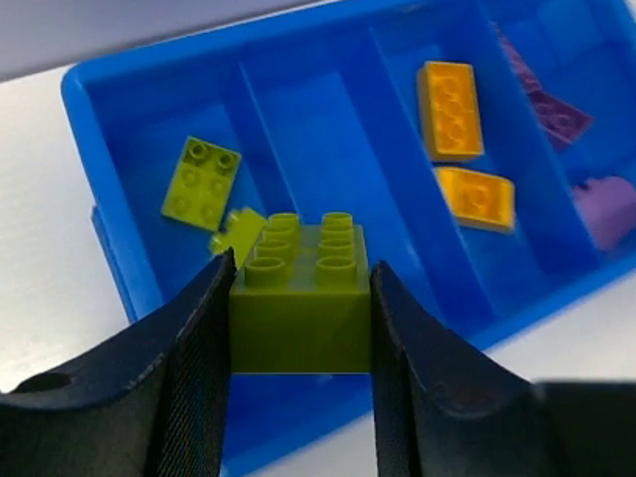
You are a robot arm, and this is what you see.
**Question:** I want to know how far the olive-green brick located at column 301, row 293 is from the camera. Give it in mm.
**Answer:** 130mm

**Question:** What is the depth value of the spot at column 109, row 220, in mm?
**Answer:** 269mm

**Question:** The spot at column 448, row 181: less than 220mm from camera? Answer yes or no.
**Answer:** No

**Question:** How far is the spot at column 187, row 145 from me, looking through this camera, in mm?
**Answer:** 344mm

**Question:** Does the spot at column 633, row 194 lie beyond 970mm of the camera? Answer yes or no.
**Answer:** No

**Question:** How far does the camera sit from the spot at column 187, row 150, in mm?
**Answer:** 344mm

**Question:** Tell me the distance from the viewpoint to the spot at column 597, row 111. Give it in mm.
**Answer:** 423mm

